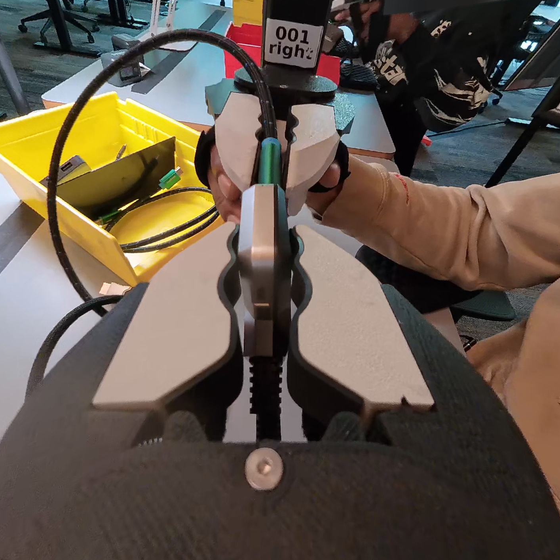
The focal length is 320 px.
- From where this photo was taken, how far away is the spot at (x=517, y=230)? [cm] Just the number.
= 36.0
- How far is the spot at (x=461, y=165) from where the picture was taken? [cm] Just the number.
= 220.6
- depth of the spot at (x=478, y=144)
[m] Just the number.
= 2.462
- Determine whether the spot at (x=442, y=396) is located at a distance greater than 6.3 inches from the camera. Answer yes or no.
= no
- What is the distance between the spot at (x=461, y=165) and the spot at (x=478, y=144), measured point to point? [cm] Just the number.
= 46.7
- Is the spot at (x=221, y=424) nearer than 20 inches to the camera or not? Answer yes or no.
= yes
